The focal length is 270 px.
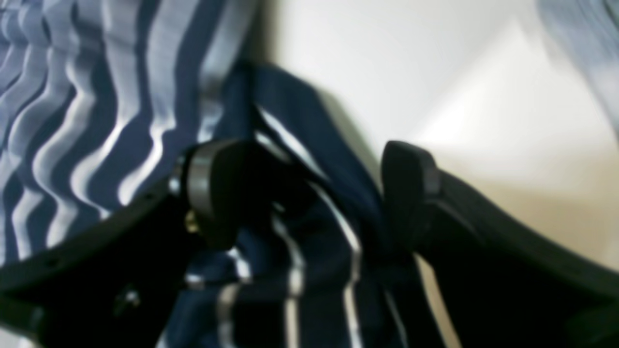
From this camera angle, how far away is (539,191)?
112 mm

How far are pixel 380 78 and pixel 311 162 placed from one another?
5.5 cm

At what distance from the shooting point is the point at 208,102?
0.11 meters

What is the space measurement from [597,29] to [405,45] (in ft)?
0.26

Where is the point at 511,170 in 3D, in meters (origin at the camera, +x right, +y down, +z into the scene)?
(0.087, -0.002, 0.114)

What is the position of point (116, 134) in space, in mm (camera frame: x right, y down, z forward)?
(-88, -18, 120)

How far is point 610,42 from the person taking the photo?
10.8 cm

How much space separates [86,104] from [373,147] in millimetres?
133

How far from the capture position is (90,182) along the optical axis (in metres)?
0.12

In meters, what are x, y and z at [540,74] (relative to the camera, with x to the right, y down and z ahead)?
(0.101, -0.044, 0.115)

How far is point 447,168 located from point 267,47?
97 millimetres

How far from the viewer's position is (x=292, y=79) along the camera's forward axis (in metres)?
0.11

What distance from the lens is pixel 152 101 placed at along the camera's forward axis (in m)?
0.12

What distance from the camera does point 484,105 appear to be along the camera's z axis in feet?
0.39

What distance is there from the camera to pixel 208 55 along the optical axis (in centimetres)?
11.2

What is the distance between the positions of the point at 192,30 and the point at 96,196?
0.09m

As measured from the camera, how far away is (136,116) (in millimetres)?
119
